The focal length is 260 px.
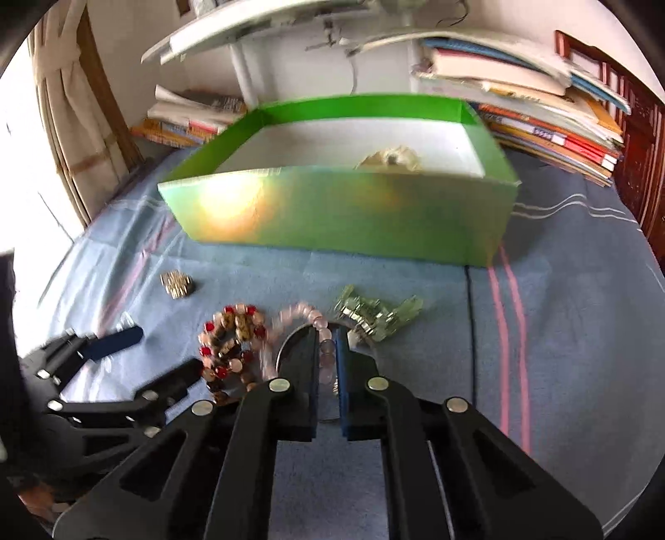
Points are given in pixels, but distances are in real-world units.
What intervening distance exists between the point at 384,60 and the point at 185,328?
1.827ft

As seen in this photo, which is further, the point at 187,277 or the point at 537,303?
the point at 187,277

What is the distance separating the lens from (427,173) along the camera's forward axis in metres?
0.121

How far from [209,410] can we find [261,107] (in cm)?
35.9

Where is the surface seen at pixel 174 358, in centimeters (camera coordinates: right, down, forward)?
(-11.6, 6.7, 15.9)

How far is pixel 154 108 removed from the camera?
1.149 feet

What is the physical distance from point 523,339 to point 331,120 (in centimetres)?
31.5

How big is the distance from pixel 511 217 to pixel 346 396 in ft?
0.693

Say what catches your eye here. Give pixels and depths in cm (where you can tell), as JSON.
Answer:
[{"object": "green box", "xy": [341, 216], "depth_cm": 16.2}, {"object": "pink bead bracelet", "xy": [307, 320]}]

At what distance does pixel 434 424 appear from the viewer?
6.4cm

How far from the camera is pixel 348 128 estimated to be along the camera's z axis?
29.1cm

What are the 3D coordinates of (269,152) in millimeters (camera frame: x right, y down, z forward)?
(-82, -161, 320)

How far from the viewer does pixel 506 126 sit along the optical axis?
9.35 inches

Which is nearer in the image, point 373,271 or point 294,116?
point 373,271

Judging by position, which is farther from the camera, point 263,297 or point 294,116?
point 294,116

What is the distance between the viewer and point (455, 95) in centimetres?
22.2

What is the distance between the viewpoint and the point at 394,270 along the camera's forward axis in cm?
17.6

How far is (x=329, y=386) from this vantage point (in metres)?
0.133
